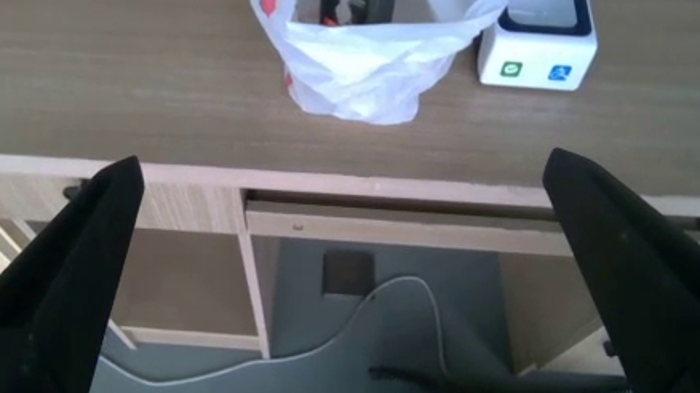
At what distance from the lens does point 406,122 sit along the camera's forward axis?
1.614ft

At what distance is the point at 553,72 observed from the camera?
0.51 m

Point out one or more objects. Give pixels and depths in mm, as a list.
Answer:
- scanner (542,27): 494 mm
- bag (373,56): 385 mm

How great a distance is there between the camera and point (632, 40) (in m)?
0.59

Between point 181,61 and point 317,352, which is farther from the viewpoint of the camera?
point 317,352

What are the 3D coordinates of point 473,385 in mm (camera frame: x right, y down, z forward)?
(238, 372, 1063)

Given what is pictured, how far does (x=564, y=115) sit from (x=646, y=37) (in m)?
0.17

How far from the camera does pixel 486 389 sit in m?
1.06

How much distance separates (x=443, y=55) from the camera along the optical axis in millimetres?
415

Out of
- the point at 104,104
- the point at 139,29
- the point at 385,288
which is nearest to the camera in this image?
the point at 104,104

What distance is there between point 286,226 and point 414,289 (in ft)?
2.17

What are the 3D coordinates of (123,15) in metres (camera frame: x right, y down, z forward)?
(-0.243, -0.194, 0.536)

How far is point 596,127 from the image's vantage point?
0.52m

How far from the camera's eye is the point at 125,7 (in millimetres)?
542

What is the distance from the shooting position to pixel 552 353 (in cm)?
96.0

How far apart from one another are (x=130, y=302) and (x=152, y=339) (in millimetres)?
96

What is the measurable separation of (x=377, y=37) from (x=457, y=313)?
871 mm

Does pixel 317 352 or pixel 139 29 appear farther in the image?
pixel 317 352
